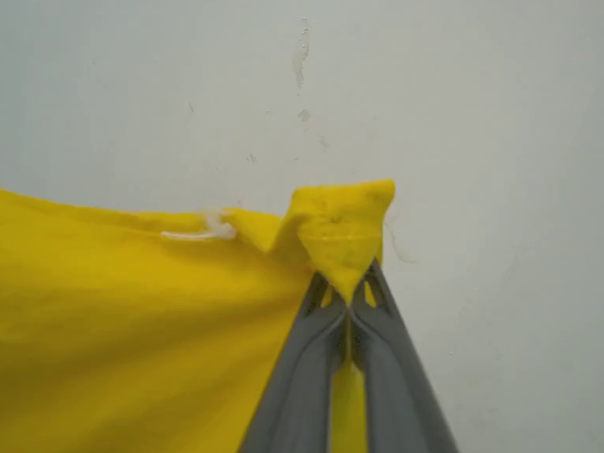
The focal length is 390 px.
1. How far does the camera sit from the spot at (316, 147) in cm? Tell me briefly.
53.7cm.
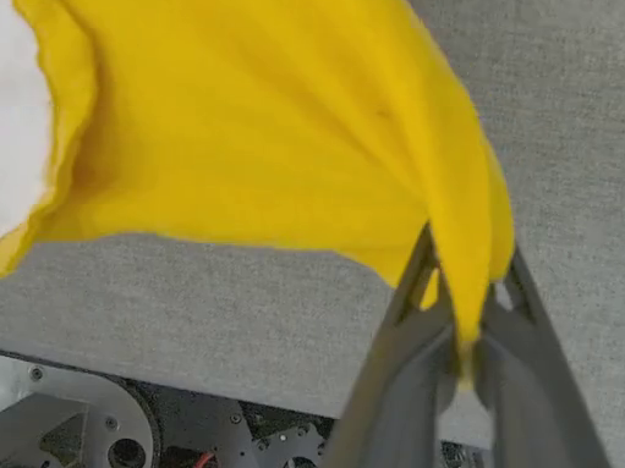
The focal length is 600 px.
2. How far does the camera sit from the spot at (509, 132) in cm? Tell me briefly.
16.6cm.
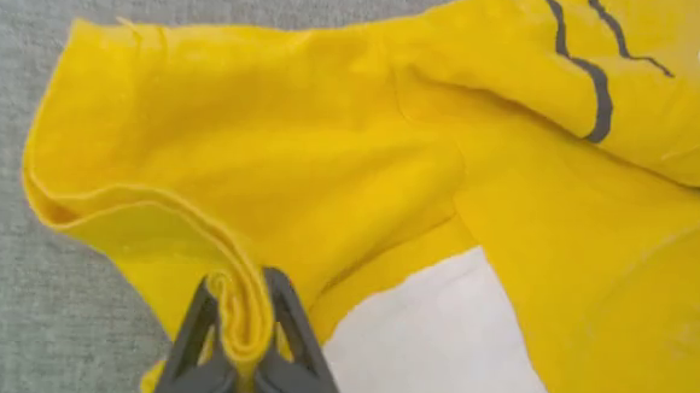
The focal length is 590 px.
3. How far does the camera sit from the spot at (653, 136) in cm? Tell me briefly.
19.3cm.
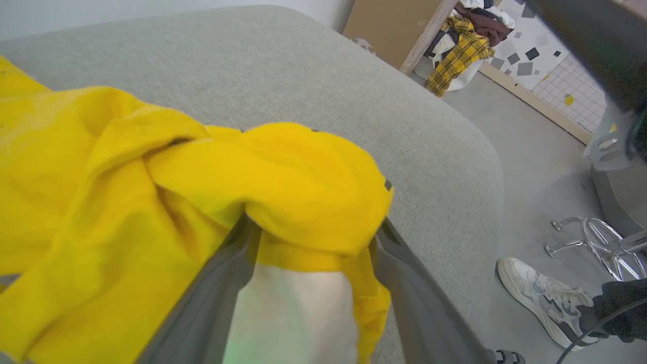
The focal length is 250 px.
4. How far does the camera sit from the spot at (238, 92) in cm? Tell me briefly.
21.6cm.
